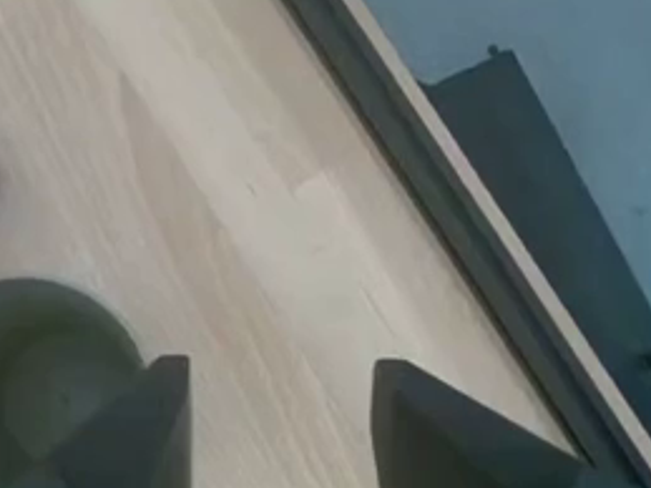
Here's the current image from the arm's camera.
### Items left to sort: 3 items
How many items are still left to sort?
3 items

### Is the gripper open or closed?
The gripper is open, with a gap between its two dark fingers.

### Tell me the distance from the viewpoint to the spot at pixel (463,461). Use centimeters. Tell me briefly.
7.9 centimetres.

### Can you estimate how far the spot at pixel (473,122) is from the olive cup at (8,393) (centimeters)? Tell me briefly.
approx 59.2 centimetres

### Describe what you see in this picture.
Two dark gripper fingers are over a pale wooden surface, with a round dark greenish object at the lower left and a blue-grey area past the surface's edge at the upper right.

### What depth does the camera see the olive cup at (8,393) at (centimeters)? Tell me briefly.
It's about 33.4 centimetres away.

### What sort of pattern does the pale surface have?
It has a wood grain pattern with streaks running diagonally.

### The spot at pixel (524,330) is it farther from camera than the spot at pixel (473,122)?
no

